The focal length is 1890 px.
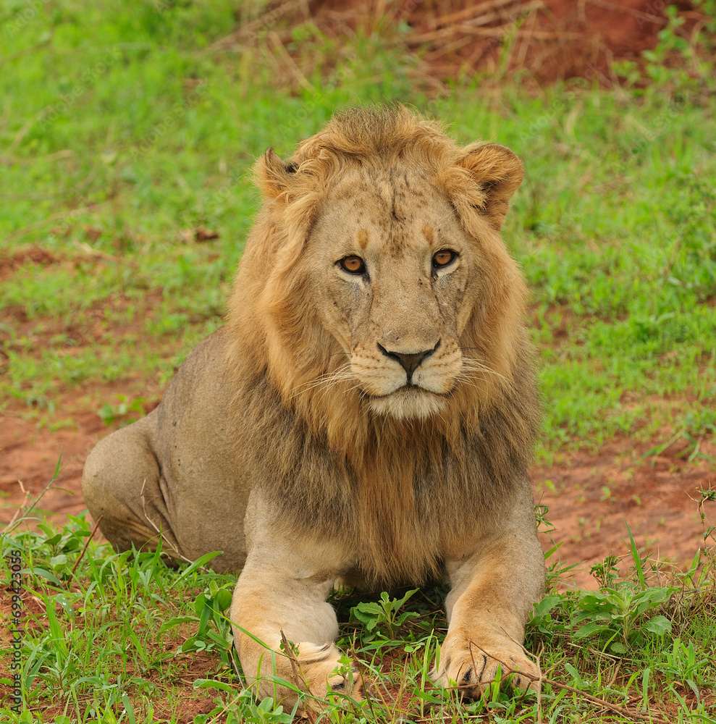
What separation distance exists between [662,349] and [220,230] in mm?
5581

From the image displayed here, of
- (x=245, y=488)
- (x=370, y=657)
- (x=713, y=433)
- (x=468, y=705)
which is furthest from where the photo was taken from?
(x=713, y=433)

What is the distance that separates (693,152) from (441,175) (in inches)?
377

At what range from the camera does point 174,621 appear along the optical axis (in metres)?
6.66

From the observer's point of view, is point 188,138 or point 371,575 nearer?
point 371,575

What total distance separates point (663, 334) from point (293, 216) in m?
5.78

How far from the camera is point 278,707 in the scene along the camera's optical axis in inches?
216

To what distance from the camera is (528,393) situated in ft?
24.2

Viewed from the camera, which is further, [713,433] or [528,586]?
[713,433]

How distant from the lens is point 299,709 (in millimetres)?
5707

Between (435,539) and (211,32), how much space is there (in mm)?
15666

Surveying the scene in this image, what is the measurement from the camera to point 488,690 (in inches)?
217

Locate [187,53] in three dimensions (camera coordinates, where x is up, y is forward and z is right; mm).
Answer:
(3465, 21312, -1913)

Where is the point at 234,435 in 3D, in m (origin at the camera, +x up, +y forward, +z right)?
(-0.30, 7.80, -0.51)

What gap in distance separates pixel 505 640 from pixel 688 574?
1.13m

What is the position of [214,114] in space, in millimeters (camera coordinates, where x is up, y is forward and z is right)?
(2563, 19641, -1486)

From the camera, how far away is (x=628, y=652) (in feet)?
20.1

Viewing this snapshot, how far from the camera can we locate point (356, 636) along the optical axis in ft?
22.2

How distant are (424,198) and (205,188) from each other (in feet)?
37.7

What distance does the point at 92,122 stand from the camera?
783 inches

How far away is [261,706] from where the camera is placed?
5516 millimetres

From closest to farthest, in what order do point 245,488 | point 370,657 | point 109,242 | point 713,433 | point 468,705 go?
1. point 468,705
2. point 370,657
3. point 245,488
4. point 713,433
5. point 109,242

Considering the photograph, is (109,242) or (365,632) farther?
(109,242)
